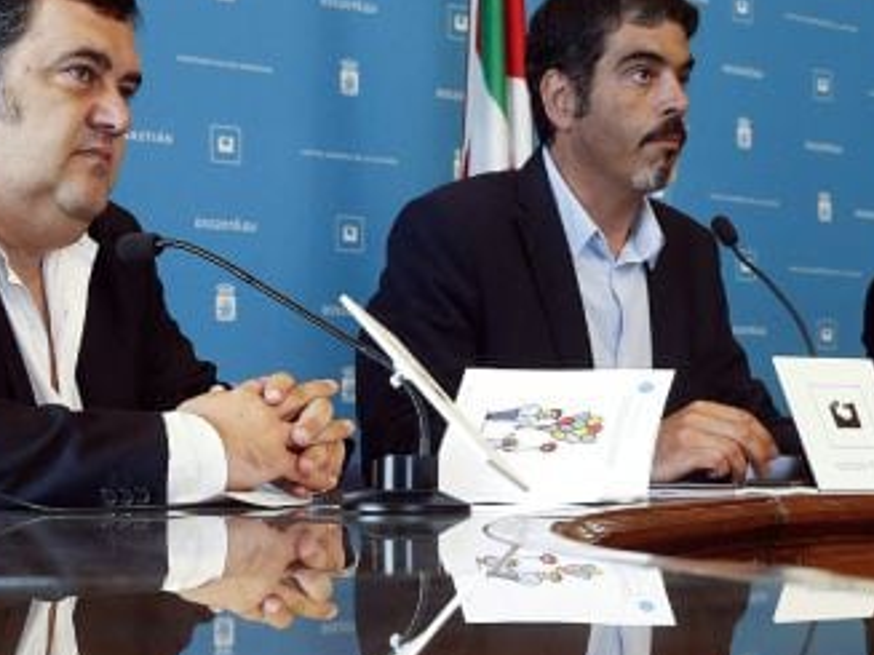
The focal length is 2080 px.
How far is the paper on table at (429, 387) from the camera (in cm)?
212.9
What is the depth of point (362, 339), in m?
2.03
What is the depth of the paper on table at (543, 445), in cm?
221.1
